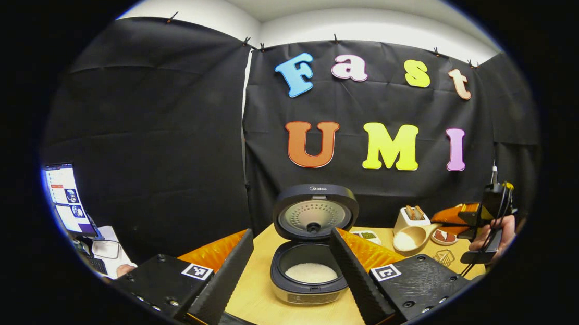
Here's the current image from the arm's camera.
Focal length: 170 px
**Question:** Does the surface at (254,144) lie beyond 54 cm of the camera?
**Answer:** yes

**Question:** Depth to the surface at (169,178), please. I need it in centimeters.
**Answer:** It's about 66.3 cm away.

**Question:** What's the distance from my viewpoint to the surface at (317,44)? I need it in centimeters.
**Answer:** 84.3 cm, roughly.

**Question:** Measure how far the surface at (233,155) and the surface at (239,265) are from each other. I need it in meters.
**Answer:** Best guess: 0.949 m.

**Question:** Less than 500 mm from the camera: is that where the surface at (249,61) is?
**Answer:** no

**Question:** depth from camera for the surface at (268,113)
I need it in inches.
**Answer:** I'd estimate 39.4 in.

